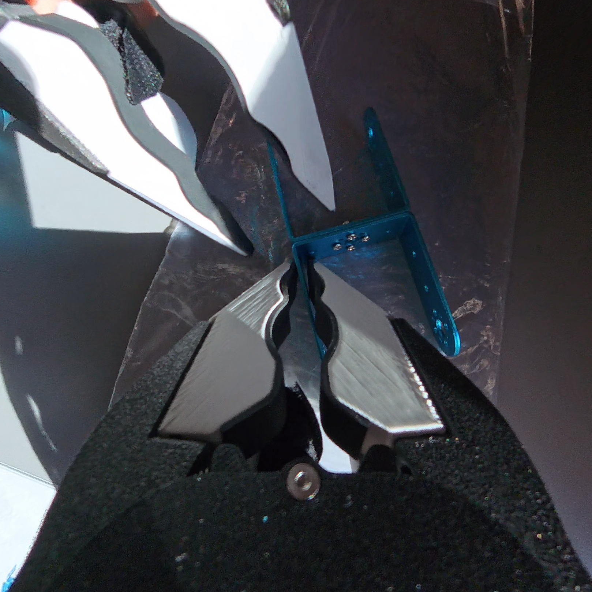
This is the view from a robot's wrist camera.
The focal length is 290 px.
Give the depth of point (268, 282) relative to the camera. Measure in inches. 4.5 in
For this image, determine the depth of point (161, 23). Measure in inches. 8.3 in
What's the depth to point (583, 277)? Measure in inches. 5.4 in
